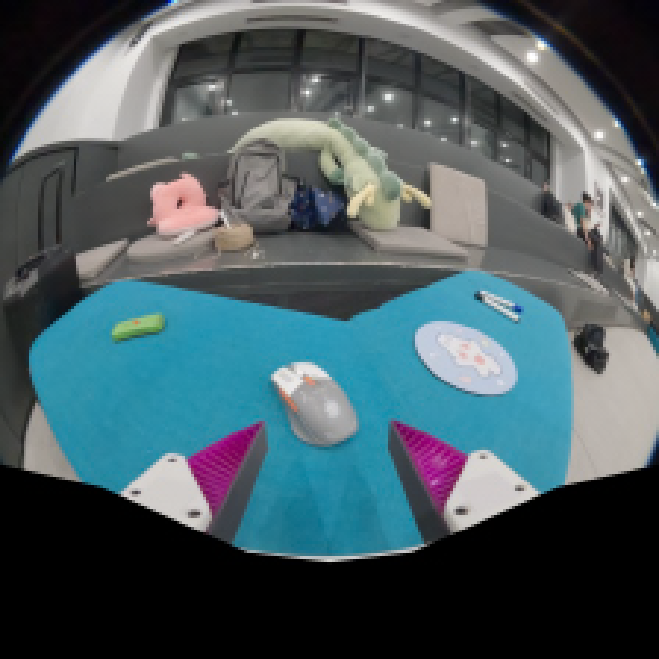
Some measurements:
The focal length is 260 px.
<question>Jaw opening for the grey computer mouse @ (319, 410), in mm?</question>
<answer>roughly 59mm</answer>
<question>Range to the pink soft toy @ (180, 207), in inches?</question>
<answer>roughly 36.5in</answer>
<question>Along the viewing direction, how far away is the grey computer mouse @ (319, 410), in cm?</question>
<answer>roughly 24.7cm</answer>
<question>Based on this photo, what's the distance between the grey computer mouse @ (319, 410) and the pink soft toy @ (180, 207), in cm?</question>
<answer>roughly 114.2cm</answer>
